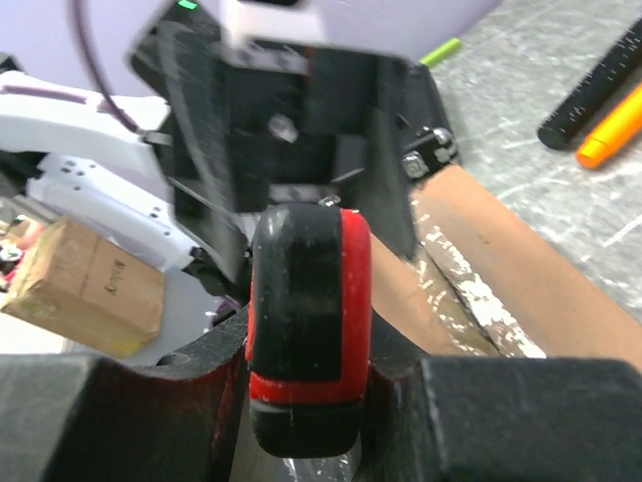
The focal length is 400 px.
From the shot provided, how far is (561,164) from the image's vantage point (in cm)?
46.6

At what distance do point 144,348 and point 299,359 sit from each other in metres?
0.745

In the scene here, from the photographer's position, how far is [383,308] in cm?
36.1

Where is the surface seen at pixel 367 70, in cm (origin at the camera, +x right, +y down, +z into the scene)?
(2.3, -9.9, 23.2)

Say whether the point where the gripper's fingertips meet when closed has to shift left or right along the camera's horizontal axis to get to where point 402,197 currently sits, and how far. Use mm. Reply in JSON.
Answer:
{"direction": "right", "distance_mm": 45}

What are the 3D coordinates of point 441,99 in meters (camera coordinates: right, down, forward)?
(0.174, -0.213, 0.604)

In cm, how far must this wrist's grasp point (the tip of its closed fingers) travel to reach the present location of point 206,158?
8.2

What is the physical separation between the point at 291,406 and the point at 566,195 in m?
0.468

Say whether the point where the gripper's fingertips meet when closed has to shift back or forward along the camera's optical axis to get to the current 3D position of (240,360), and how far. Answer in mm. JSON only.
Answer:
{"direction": "back", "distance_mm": 71}

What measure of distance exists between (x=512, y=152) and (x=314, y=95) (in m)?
0.384

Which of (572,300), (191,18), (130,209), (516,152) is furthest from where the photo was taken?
(516,152)

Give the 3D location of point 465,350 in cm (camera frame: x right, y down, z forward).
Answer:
(10.4, 8.5, 29.8)

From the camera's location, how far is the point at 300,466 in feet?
1.391

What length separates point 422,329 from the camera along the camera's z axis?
330 millimetres

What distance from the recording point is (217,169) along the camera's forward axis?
0.181 meters

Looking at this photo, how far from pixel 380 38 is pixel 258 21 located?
598 millimetres

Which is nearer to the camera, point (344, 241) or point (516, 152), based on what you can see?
point (344, 241)

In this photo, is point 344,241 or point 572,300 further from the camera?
point 572,300

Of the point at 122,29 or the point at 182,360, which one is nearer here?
the point at 182,360

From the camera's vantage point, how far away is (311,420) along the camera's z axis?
6.9 cm

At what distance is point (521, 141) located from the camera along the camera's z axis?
0.520 meters

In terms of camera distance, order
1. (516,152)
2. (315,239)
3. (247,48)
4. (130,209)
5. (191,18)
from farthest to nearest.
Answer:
(516,152) > (130,209) > (191,18) > (247,48) > (315,239)

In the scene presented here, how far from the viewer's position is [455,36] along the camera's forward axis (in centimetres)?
76.4

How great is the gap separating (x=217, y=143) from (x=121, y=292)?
60.5 cm

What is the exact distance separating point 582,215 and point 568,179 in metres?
0.055

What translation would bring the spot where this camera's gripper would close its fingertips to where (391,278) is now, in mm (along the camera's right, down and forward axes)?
(65, 19, 225)

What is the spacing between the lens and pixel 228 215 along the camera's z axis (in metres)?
0.174
